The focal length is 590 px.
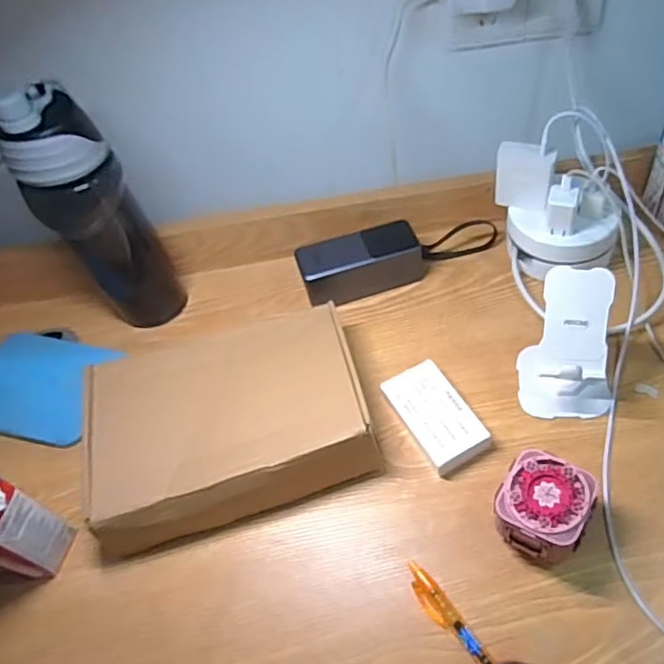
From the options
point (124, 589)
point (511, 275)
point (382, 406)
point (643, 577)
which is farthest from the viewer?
point (511, 275)

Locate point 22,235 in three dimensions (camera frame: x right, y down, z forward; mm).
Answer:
(-356, -110, 828)

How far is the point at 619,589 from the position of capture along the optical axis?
1.316 ft

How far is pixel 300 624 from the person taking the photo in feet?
1.462

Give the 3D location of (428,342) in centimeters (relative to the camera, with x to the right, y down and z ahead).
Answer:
(10.5, 1.2, 60.0)

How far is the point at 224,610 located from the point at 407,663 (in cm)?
14.8

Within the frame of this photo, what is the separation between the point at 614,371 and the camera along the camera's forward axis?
0.529m

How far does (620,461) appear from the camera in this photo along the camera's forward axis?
1.545 feet

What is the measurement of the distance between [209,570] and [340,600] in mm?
111

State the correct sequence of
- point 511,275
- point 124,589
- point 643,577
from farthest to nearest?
1. point 511,275
2. point 124,589
3. point 643,577

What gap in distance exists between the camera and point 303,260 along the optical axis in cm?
62.8

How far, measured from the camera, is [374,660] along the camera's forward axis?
1.364 feet

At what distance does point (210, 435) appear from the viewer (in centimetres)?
52.8

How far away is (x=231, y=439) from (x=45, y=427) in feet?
0.732

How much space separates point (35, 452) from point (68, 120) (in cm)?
28.7

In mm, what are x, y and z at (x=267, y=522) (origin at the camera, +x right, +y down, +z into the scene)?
(-49, 164, 511)

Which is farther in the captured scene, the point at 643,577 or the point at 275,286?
the point at 275,286

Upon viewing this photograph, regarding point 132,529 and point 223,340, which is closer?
point 132,529

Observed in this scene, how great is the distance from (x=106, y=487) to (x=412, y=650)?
27.0cm

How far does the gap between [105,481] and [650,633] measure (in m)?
0.437

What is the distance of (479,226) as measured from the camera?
0.666 m

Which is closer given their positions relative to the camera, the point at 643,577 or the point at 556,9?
the point at 643,577

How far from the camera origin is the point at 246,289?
2.282ft
